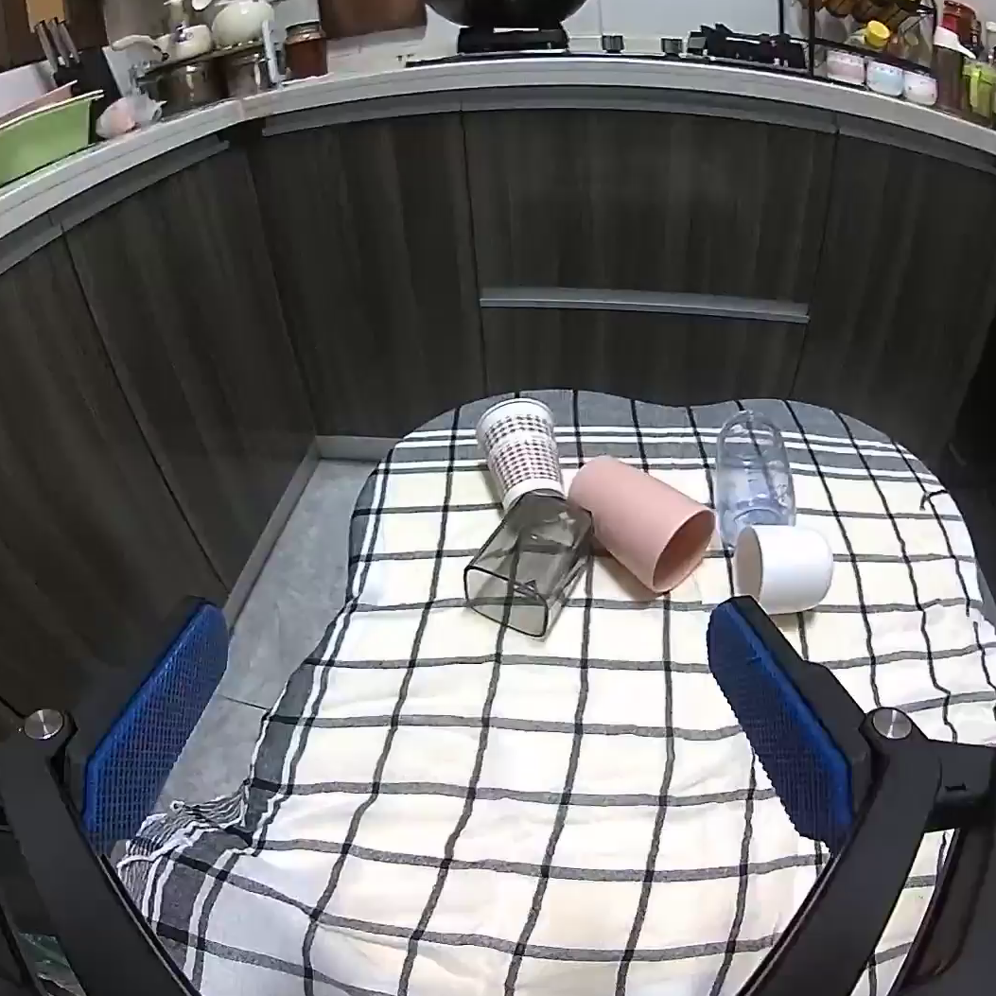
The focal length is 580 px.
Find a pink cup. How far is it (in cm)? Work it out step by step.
Location: (642, 521)
Edges: (614, 558), (659, 479)
Size in pixels = √((659 − 614)² + (558 − 479)²) = 91 px
True size ≈ 6.9 cm
Distance = focal length × true size ÷ size in pixels = 580 × 6.9 ÷ 91 = 44.0 cm
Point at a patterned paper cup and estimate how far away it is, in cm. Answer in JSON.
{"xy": [522, 445], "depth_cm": 48.9}
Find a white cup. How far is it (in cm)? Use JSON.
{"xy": [787, 567], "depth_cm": 36.0}
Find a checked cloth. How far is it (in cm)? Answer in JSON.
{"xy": [522, 742], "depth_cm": 34.3}
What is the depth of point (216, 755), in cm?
78.4
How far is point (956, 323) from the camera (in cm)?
80.1
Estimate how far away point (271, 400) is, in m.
1.074
